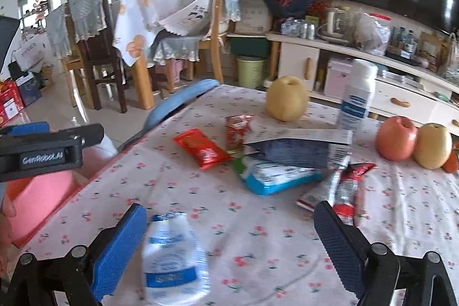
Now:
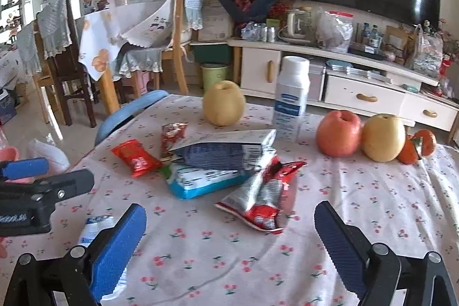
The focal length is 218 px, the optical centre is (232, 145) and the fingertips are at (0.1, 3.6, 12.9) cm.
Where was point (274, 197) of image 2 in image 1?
[350, 197]
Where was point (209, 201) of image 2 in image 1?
[286, 198]
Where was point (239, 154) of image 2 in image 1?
[324, 152]
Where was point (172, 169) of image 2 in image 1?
[246, 163]
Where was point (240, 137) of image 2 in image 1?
[323, 135]
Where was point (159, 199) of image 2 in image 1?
[232, 194]
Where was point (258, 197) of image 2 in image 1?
[336, 196]
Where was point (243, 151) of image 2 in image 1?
[329, 150]
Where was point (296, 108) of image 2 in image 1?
[361, 110]
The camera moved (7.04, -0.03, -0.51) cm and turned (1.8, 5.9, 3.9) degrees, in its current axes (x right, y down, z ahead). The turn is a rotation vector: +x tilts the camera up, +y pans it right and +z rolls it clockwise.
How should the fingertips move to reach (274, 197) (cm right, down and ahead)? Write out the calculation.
Match in image 1: (350, 197)
Lens distortion: too large to triangulate
Depth: about 23.7 cm
Right of the camera: about 4.8 cm
Down from the camera: about 5.8 cm
From the fingertips = (right, down, depth) - fingertips = (4.8, 5.8, 23.7) - (0.1, 3.6, 12.9) = (4.7, 2.2, 10.8) cm
Is that point where the fingertips would close? no
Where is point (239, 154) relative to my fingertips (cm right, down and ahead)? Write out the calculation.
Match in image 1: (324, 152)
Lens distortion: too large to triangulate
Depth: about 23.9 cm
Right of the camera = (x - centre x) * depth / focal length = (239 - 232) * 23.9 / 218 = 0.8 cm
Down from the camera = (y - centre y) * depth / focal length = (154 - 145) * 23.9 / 218 = 1.0 cm
From the fingertips = (right, down, depth) - fingertips = (0.8, 1.0, 23.9) - (0.1, 3.6, 12.9) = (0.7, -2.6, 11.0) cm
Is that point where the fingertips would close? no
